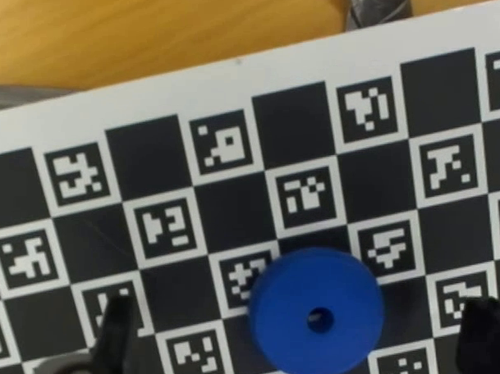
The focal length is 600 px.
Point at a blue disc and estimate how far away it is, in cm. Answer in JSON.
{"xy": [318, 313], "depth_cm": 17.1}
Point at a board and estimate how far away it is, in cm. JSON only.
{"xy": [464, 143], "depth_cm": 16.4}
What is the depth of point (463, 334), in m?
0.158
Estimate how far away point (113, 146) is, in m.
0.162
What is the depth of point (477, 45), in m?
0.158
